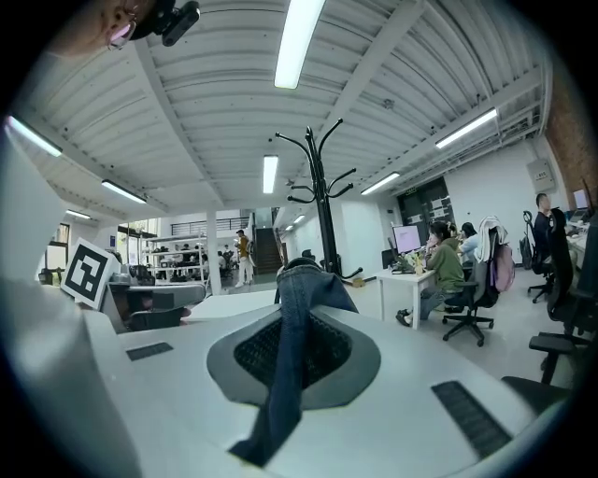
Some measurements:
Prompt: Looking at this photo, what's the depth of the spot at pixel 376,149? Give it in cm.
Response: 233.0 centimetres.

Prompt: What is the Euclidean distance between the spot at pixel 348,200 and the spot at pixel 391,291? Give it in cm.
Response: 264.7 centimetres.

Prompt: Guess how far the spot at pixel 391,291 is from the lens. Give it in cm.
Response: 260.6 centimetres.

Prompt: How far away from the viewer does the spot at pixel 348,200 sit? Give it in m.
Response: 3.900 metres.

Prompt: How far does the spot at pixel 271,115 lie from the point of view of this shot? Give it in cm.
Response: 148.1 centimetres.

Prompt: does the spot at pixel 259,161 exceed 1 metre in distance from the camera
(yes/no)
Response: Yes.

